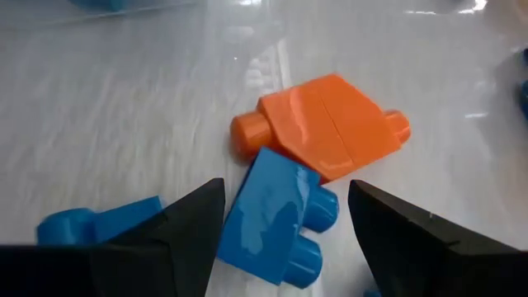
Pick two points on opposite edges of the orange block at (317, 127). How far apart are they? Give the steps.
Actual span ≈ 6.5 cm
Opposite edges: (303, 82), (335, 179)
Span in the image = √((335 − 303)² + (179 − 82)²) = 102 px
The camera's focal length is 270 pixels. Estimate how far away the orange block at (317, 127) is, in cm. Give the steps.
Distance from the camera = focal length × actual span ÷ span in the image = 270 × 6.5 ÷ 102 = 17.2 cm
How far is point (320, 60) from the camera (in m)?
0.220
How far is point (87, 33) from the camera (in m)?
0.189
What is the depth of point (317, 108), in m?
0.168
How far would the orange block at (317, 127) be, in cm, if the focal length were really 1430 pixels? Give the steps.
Distance from the camera = focal length × actual span ÷ span in the image = 1430 × 6.5 ÷ 102 = 91.1 cm
